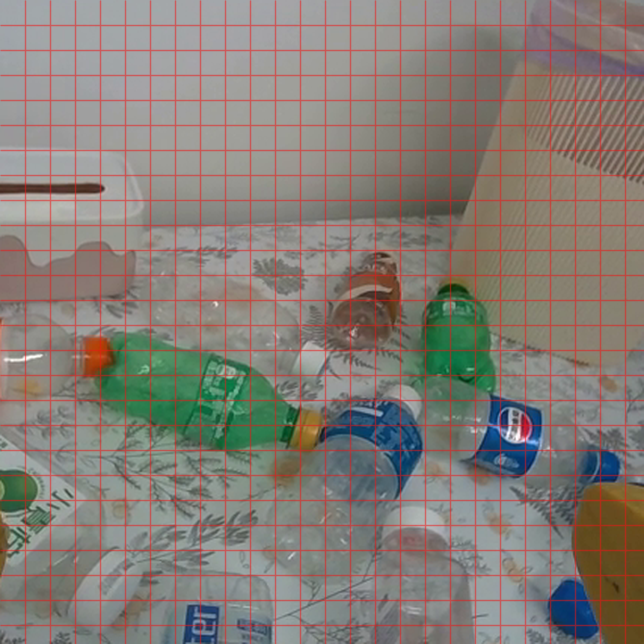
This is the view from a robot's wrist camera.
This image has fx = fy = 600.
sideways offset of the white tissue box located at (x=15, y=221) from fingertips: Left: 0.208 metres
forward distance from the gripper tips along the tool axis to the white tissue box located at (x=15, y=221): 0.368 metres
